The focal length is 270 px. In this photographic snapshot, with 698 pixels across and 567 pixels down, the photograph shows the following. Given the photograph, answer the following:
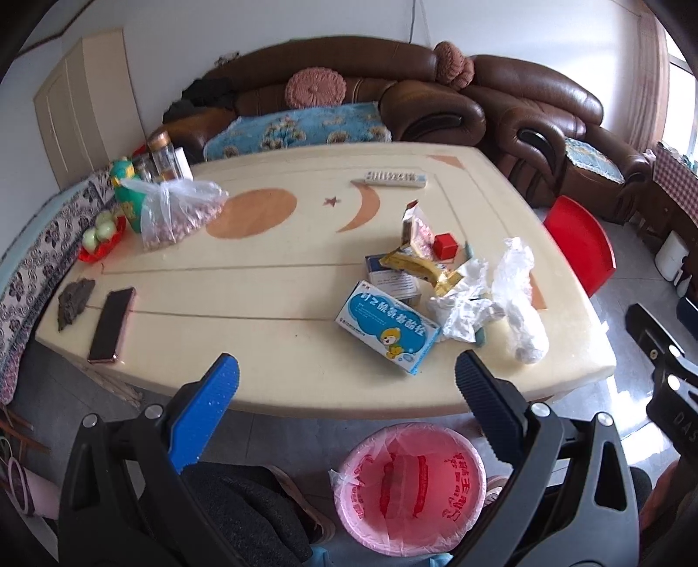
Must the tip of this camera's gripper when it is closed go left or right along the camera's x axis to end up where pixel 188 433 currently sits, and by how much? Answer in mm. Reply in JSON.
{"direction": "left", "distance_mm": 53}

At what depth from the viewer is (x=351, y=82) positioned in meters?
1.356

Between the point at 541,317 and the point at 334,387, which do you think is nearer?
the point at 334,387

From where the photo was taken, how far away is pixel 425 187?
1.882ft

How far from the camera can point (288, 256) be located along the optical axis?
43.8 centimetres

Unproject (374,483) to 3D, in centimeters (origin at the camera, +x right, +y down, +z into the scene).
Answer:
(5.8, 47.3, 49.4)

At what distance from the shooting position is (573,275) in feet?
1.216

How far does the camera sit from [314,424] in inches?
26.68

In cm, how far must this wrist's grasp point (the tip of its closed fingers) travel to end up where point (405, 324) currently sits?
17.7

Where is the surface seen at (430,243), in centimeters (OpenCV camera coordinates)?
(12.9, -5.9, 41.1)

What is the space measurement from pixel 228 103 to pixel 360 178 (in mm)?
1466

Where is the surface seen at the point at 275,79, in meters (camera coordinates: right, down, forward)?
(-0.492, -1.339, 1.363)

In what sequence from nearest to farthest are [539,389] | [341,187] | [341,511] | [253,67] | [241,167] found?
[539,389], [341,511], [341,187], [241,167], [253,67]

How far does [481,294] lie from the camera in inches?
14.11

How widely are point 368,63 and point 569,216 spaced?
151.3cm

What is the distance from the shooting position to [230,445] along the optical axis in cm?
62.5

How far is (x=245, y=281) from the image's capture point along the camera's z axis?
0.406 meters

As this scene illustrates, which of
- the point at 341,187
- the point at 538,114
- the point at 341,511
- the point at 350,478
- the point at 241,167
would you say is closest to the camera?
the point at 341,511

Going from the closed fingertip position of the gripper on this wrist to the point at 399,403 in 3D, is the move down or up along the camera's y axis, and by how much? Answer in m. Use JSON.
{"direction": "down", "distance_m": 0.099}

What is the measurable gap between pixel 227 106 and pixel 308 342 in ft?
5.868

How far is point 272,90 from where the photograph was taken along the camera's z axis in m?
1.393

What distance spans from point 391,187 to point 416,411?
47.1cm

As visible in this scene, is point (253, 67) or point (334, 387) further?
point (253, 67)

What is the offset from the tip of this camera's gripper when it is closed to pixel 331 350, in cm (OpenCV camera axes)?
(-2.1, 5.0, 18.9)

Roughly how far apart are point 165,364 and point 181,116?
5.072ft

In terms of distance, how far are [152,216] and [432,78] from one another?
178.8 cm
